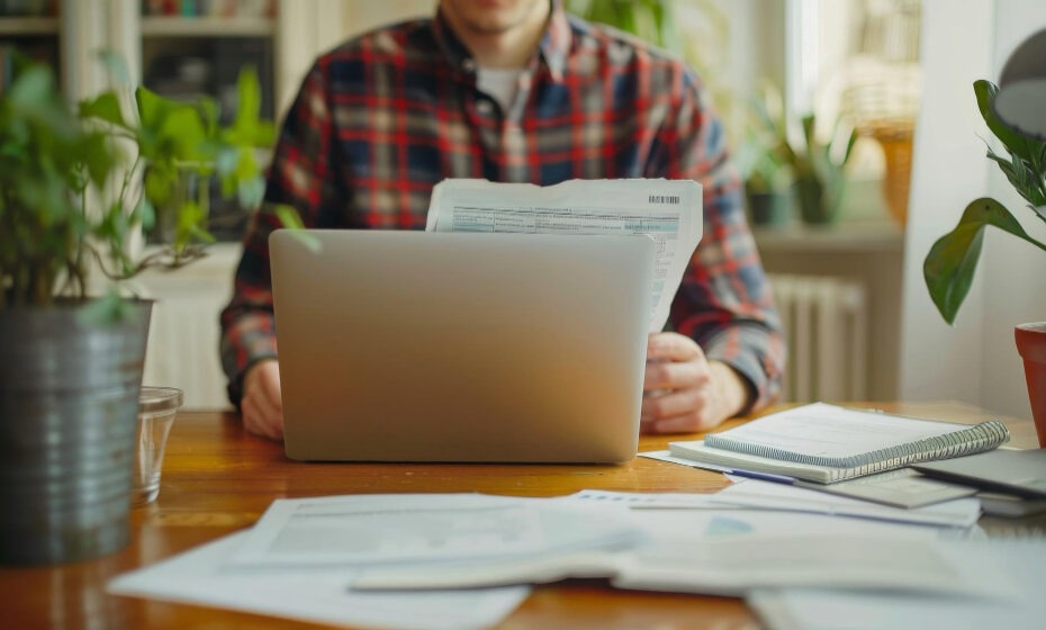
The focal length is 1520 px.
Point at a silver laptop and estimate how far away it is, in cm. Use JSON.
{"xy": [462, 344], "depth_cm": 123.2}
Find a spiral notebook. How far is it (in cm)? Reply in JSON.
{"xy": [837, 443], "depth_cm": 129.1}
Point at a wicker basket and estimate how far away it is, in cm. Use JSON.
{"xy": [895, 163], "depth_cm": 254.0}
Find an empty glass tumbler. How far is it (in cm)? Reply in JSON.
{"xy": [152, 440], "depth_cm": 117.5}
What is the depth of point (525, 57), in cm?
201.8
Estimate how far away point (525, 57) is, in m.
2.018
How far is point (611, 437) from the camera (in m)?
1.270
